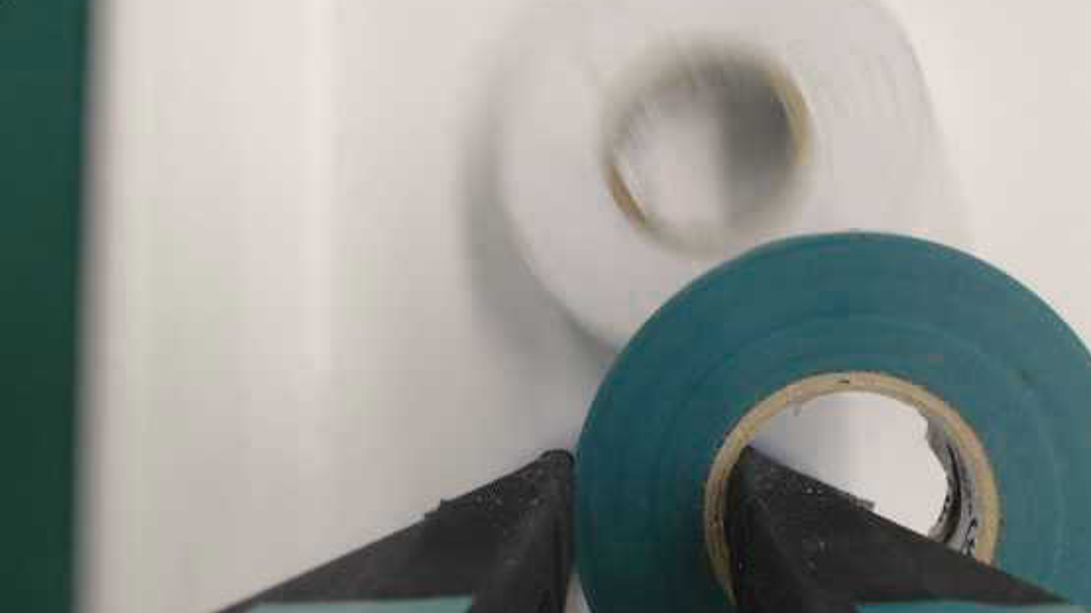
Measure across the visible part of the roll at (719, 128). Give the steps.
Actual span ≈ 7.5 cm
Edge pixels: (502, 196), (919, 67)
Apparent span = √((919 − 502)² + (196 − 67)²) = 436 px
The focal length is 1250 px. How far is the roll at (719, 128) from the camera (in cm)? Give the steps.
Distance = focal length × actual span / apparent span = 1250 × 7.5 / 436 = 21.5 cm
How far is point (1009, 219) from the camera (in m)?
0.22
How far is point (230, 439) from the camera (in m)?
0.24
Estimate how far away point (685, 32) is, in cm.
21.5
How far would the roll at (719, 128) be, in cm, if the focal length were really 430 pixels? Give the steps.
Distance = focal length × actual span / apparent span = 430 × 7.5 / 436 = 7.4 cm
